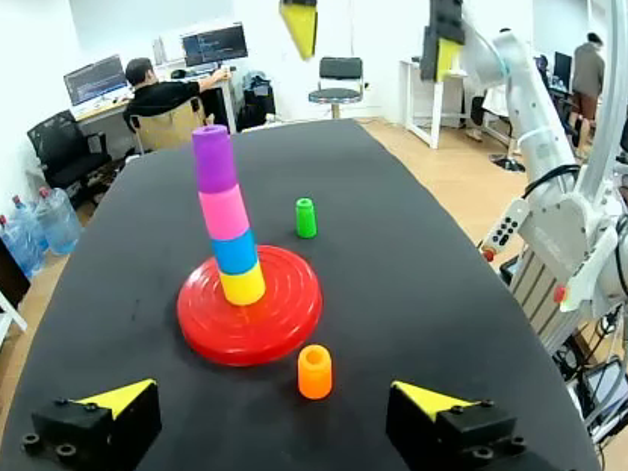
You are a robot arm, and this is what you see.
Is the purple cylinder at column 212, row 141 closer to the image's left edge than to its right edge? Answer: Yes
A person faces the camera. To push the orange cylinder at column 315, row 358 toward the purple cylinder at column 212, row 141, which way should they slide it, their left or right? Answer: Right
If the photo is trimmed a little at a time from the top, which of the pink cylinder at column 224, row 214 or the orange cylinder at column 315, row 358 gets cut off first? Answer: The pink cylinder
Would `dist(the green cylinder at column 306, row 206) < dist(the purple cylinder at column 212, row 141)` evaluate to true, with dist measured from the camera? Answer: No
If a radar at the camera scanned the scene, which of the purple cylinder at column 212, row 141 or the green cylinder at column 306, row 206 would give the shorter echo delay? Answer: The purple cylinder
